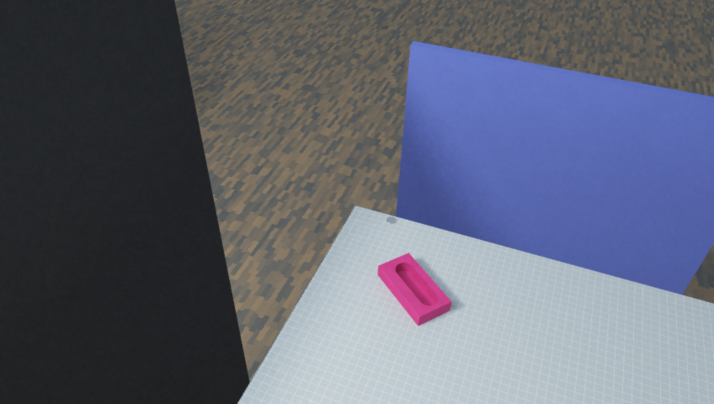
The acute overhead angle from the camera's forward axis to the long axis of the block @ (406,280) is 31°.
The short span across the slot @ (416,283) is 0.031 m.
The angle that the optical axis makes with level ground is 41°.
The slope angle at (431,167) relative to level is 90°.
